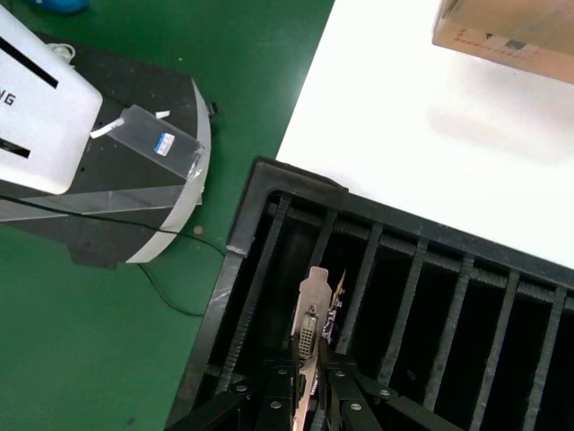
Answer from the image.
The camera sees the spot at pixel <29, 77> at a depth of 639 mm.
The distance from the camera to the spot at pixel <528, 256> is 262 mm.
The camera sees the spot at pixel <10, 287> at a depth of 1050 mm.
